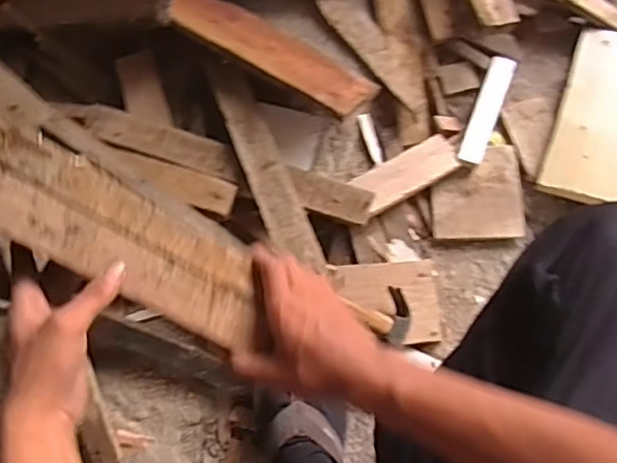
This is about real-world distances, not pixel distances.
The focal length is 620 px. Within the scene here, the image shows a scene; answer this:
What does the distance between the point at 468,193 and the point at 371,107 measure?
0.583ft

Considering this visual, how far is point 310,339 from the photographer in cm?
48.9

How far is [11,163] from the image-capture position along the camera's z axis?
445 millimetres

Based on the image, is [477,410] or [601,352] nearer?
[477,410]

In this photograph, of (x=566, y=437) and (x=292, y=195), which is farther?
(x=292, y=195)

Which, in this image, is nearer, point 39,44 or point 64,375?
point 64,375

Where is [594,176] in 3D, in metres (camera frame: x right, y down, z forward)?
(0.365, -0.071, 0.791)

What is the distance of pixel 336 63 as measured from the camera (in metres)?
0.844

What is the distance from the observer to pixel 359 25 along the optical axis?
875 mm

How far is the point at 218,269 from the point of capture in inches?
19.98

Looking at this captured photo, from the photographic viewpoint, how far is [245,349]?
51.0 centimetres

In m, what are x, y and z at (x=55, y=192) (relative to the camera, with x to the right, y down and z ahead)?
(-0.186, -0.029, 0.456)

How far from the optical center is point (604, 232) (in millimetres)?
518

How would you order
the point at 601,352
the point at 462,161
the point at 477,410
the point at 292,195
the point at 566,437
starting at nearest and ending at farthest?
the point at 566,437, the point at 477,410, the point at 601,352, the point at 292,195, the point at 462,161

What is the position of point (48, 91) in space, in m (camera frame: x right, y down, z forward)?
(-0.362, -0.195, 0.862)

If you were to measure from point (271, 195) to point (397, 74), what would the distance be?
261 mm

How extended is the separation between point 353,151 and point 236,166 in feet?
0.555

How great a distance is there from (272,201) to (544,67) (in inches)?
17.70

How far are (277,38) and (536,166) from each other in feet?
1.269

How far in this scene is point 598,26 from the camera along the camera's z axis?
894mm

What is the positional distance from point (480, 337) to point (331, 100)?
13.50 inches

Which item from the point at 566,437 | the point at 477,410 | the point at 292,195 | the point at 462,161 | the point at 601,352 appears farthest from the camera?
the point at 462,161

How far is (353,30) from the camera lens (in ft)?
2.845
